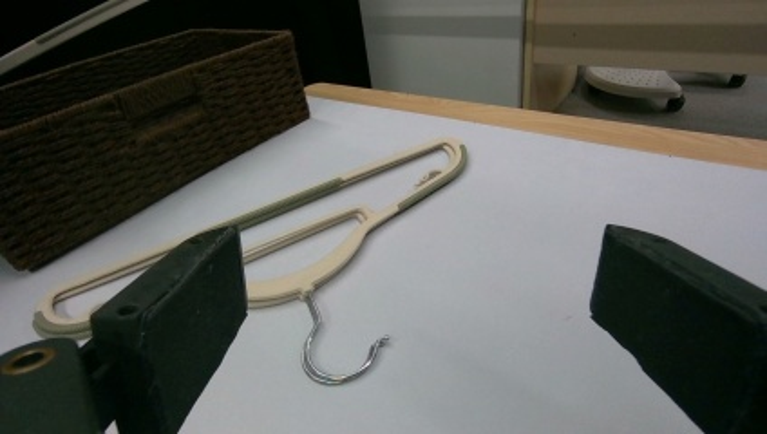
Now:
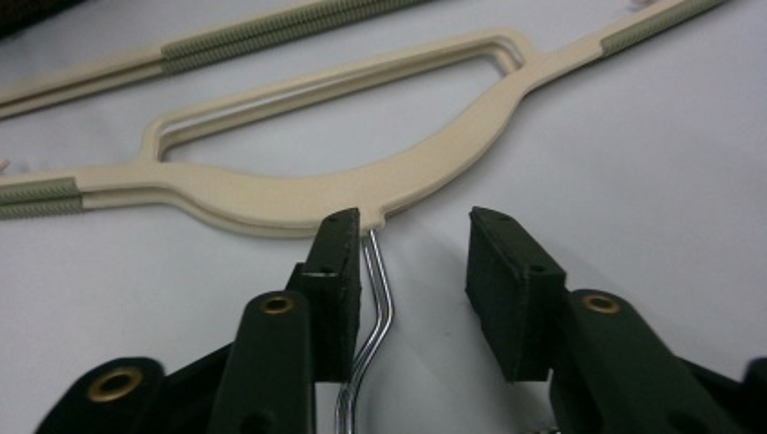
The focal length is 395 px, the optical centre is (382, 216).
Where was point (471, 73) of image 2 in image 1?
[346, 225]
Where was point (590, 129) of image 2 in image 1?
[394, 240]
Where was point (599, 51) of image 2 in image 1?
[397, 209]
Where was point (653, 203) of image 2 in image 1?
[416, 263]
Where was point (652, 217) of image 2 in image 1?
[415, 268]
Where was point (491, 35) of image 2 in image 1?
[353, 208]
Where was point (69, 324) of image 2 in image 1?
hidden
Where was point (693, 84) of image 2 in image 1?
[434, 216]
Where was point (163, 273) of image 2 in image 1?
hidden
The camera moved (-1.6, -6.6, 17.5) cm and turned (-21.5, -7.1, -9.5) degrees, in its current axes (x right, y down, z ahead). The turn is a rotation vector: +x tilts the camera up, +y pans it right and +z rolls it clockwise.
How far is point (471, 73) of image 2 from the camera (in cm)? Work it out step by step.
In image 1: (346, 225)
Lens distortion: small
With the camera's turn undone = (346, 225) rotated by (21.5, 7.1, 9.5) degrees = (407, 69)
Disparity in x = 407 - 471 = -64 px
Pixels from centre = 407 - 382 = 25 px
Depth = (focal length × move right - pixels from centre × move ahead) / disparity = (395 × (-1.6) - 25 × 17.5) / (-64) = (-632 - 437.5) / (-64) = -1069.5 / (-64) = 16.7 cm
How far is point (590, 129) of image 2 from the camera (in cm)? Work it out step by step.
In image 1: (394, 240)
Lens distortion: small
With the camera's turn undone = (394, 240) rotated by (21.5, 7.1, 9.5) degrees = (454, 94)
Disparity in x = 454 - 590 = -136 px
Pixels from centre = 454 - 382 = 72 px
Depth = (focal length × move right - pixels from centre × move ahead) / disparity = (395 × (-1.6) - 72 × 17.5) / (-136) = (-632 - 1260) / (-136) = -1892 / (-136) = 13.9 cm
